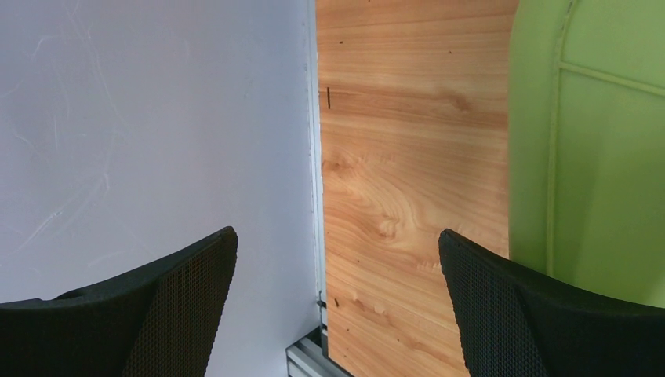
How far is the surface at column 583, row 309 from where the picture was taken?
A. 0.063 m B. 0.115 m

A.

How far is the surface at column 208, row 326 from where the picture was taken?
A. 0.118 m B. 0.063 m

A.

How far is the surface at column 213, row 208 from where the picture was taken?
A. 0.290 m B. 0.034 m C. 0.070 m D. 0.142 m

A.

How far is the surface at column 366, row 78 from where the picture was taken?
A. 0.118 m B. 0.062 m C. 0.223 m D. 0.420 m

C.

